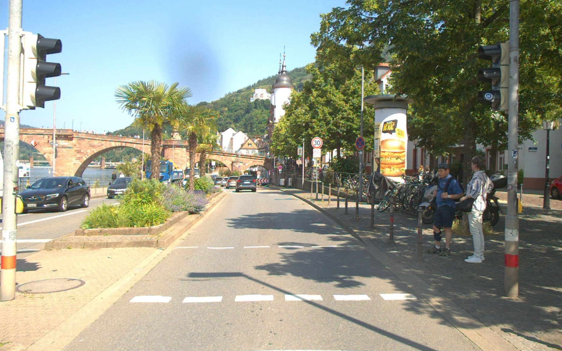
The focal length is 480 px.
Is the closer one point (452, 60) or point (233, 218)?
point (452, 60)

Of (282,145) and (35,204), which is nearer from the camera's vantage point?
(35,204)

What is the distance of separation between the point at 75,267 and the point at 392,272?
504 centimetres

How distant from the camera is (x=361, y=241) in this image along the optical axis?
10697 millimetres

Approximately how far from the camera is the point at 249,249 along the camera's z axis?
9.57 m

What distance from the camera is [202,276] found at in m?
7.15

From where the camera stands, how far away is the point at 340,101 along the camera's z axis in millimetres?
32292

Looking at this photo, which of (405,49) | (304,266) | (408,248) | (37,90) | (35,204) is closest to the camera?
(37,90)

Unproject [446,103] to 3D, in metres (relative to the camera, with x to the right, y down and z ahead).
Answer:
(3.98, -1.66, 11.57)

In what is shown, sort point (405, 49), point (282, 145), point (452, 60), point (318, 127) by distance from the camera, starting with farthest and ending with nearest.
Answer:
point (282, 145) > point (318, 127) > point (452, 60) > point (405, 49)

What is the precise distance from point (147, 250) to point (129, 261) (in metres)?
1.14

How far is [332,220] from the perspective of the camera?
15247 millimetres

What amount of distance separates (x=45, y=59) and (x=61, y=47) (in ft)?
1.02

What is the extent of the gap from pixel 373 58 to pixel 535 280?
18.3ft

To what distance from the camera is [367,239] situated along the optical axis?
10.7 m

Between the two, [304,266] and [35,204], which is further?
[35,204]

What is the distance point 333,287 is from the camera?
6420 mm

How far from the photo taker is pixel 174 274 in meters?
7.15

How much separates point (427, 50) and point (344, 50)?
1925 millimetres

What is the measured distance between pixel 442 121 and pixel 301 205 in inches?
354

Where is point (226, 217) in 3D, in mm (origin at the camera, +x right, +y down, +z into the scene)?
(-1845, 1344, 16408)

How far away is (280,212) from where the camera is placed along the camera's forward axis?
18344 mm

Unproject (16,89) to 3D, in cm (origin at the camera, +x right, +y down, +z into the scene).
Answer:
(-292, -91, 534)
